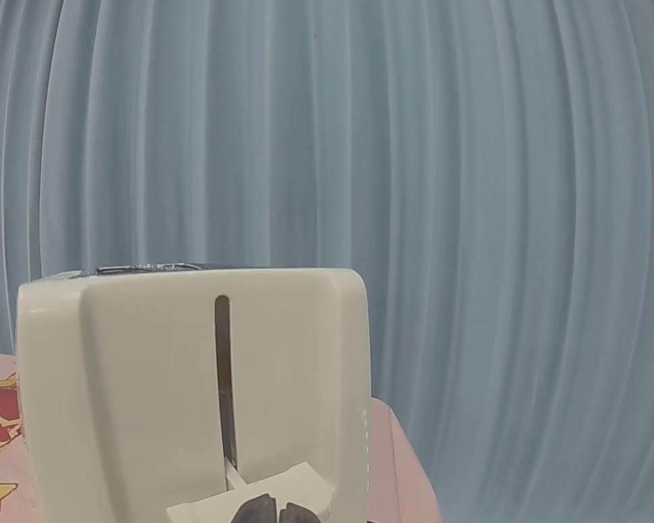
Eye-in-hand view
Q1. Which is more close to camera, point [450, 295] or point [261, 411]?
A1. point [261, 411]

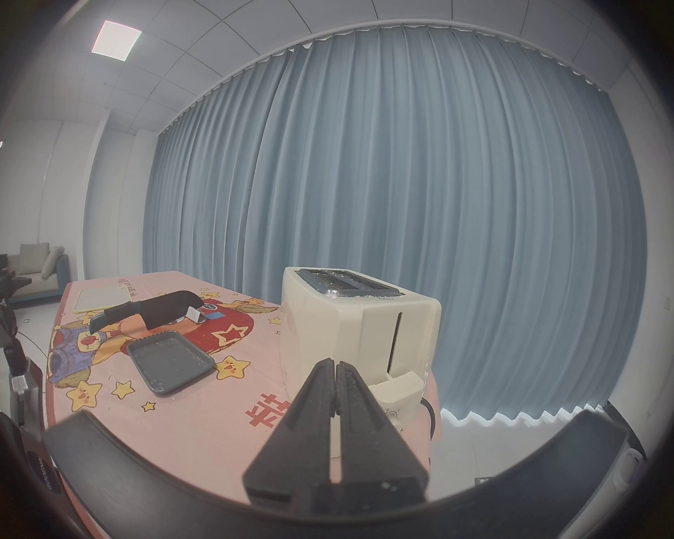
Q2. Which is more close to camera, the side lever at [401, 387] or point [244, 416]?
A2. the side lever at [401, 387]

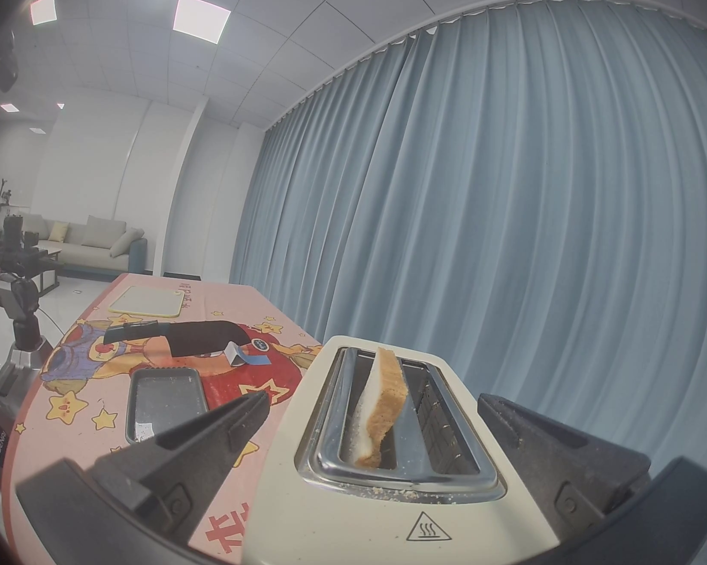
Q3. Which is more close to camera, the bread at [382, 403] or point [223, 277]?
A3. the bread at [382, 403]

